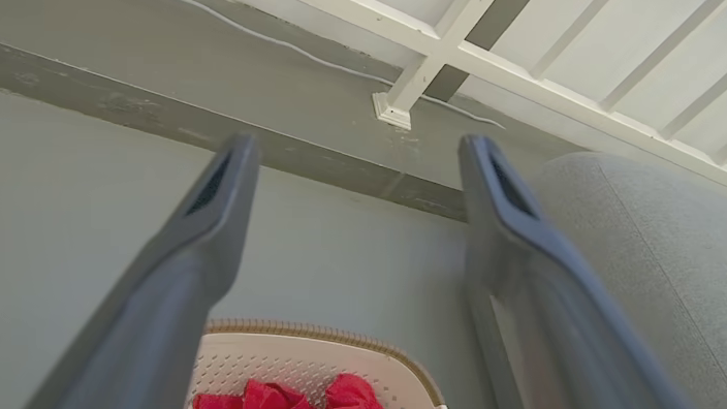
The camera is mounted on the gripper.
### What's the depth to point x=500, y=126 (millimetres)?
1137

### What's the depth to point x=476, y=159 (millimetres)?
95

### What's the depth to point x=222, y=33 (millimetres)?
814

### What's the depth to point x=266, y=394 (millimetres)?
515

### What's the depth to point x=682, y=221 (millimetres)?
593

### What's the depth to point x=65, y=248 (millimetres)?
557

